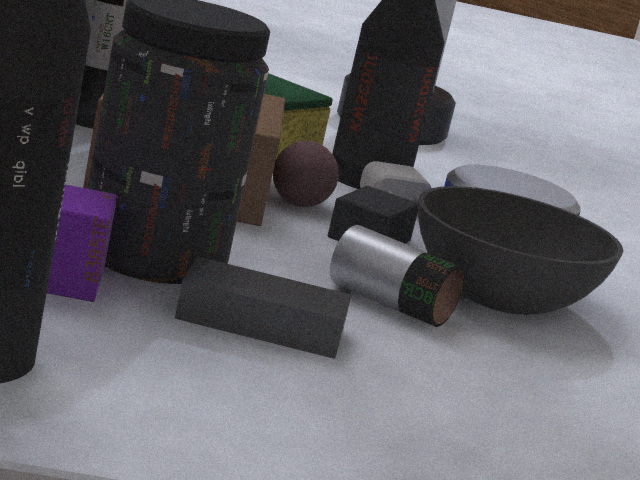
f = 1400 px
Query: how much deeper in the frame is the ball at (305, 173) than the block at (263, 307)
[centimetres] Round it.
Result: 19
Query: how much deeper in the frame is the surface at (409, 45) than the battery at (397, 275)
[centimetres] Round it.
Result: 18
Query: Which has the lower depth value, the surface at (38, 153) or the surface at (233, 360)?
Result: surface at (38, 153)
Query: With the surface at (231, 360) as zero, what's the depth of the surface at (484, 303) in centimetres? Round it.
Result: 13
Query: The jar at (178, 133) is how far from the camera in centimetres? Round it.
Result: 65
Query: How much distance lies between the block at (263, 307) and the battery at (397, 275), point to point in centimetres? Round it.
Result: 9
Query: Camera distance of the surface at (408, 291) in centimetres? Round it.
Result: 70
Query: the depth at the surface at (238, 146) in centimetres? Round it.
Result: 67
